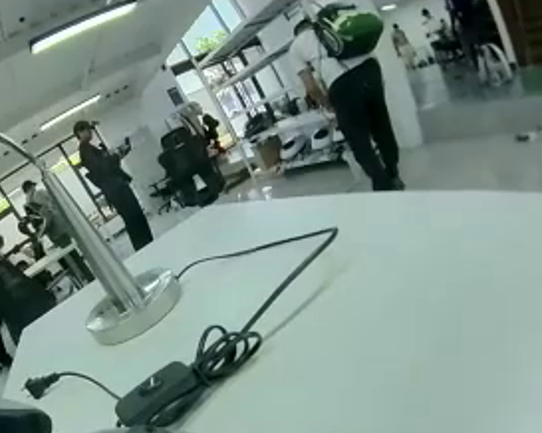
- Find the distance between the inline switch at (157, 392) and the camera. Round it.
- I'd estimate 16 cm.
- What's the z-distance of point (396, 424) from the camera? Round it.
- 14 cm, roughly.
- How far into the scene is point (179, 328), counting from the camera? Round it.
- Around 30 cm.
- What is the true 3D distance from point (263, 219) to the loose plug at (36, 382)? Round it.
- Around 43 cm.
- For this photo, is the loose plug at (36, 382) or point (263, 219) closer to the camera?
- The loose plug at (36, 382) is the nearer one.
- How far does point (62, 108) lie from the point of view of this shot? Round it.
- About 381 cm from the camera.
